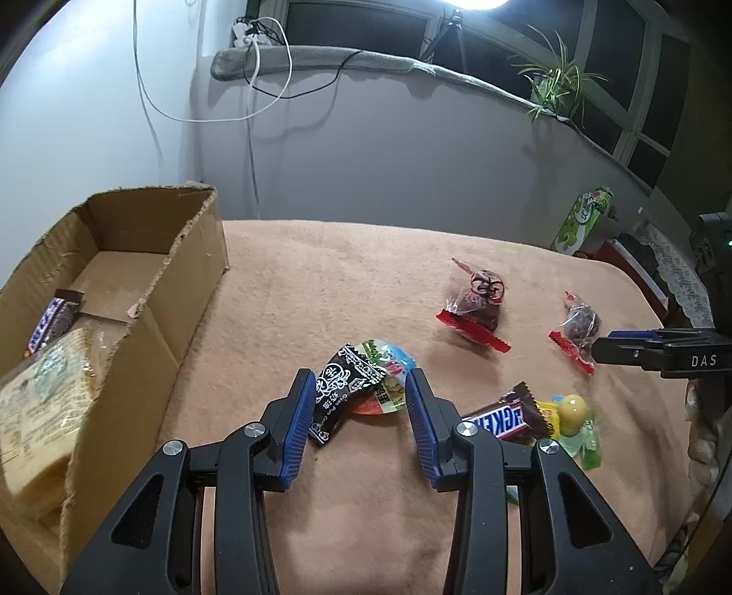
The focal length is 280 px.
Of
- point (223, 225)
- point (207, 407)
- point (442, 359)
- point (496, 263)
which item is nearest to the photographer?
point (207, 407)

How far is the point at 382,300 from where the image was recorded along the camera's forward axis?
20.1 centimetres

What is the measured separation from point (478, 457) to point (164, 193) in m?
0.236

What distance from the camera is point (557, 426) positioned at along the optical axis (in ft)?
0.440

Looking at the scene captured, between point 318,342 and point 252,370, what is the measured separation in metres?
0.044

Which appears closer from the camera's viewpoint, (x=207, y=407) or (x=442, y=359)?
(x=207, y=407)

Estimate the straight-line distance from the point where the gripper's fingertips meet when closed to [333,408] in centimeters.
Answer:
2.1

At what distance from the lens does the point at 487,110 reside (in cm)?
50.2

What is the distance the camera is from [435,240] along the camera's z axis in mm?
266

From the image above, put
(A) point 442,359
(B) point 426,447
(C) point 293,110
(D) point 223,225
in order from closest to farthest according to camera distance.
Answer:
(B) point 426,447 → (A) point 442,359 → (D) point 223,225 → (C) point 293,110

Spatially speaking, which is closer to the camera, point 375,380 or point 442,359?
point 375,380

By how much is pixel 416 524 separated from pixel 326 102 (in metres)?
0.666

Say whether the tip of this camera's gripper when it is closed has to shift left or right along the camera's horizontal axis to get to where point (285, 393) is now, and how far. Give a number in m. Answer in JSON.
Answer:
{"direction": "left", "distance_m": 0.041}

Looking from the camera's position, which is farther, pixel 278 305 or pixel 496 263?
pixel 496 263

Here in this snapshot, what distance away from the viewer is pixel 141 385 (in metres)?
0.093

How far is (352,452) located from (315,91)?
62.7 centimetres

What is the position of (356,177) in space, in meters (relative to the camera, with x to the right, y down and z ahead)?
(-0.012, -0.302, 0.627)

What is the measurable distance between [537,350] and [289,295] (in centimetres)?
19.5

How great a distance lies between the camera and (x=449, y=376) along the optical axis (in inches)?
6.55

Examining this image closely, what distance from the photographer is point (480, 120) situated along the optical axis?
1.716 ft

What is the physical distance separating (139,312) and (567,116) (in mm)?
918

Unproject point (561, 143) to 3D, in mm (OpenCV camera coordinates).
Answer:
(565, -452, 547)

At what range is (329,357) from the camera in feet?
0.536

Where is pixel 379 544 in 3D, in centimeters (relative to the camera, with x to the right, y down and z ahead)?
(0.9, 11.1, 9.5)

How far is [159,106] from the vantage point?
29.8cm

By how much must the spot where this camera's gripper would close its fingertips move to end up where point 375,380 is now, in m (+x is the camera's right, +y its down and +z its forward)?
(0.007, 0.003, 0.006)

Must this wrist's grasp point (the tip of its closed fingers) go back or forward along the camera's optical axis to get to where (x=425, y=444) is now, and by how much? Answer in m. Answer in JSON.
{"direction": "back", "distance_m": 0.053}
